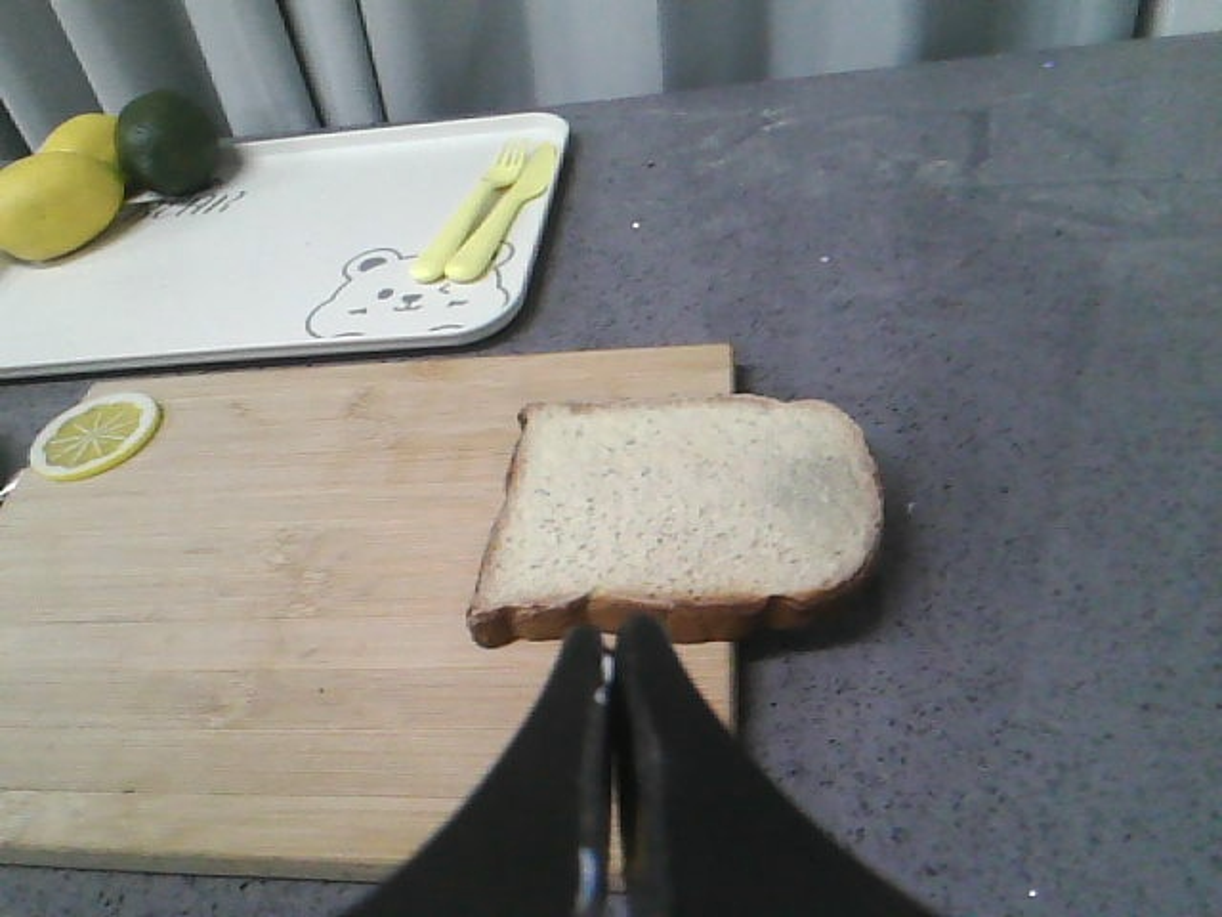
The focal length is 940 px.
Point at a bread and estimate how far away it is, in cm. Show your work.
Location: (682, 512)
Edge pixels: (495, 522), (883, 515)
Size in the image = √((883 - 495)² + (522 - 515)²) = 388 px
Real size ≈ 13.6 cm
Depth = focal length × real size / size in the image = 940 × 13.6 / 388 = 32.9 cm
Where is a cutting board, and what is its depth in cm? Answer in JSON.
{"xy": [289, 575], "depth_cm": 36.3}
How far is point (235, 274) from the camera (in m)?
0.581
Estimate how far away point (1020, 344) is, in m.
0.423
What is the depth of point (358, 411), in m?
0.434
